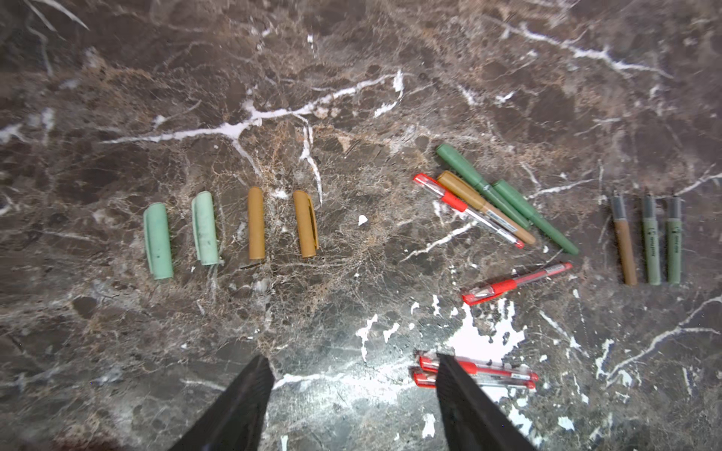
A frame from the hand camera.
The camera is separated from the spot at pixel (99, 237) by 20.5 cm.
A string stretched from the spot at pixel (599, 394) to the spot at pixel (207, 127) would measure 53.1 cm.
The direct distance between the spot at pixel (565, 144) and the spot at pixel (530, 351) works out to 24.2 cm.
